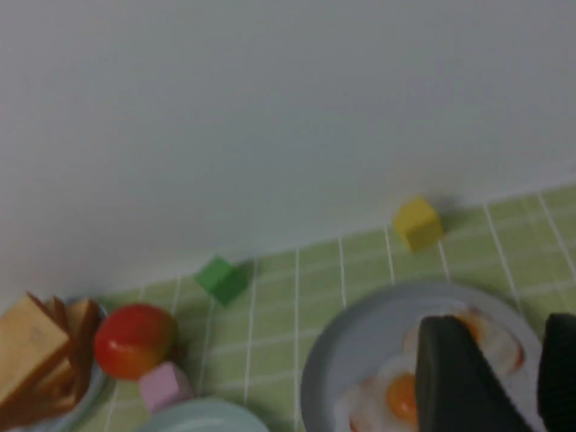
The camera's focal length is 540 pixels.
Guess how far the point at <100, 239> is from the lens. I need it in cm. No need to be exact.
59 centimeters
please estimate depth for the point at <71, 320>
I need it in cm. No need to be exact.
59 centimeters
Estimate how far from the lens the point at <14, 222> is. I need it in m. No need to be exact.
0.57 meters
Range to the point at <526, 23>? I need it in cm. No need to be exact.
40 centimeters
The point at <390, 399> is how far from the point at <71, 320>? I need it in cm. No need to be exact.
37 centimeters
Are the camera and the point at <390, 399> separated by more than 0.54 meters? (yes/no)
no
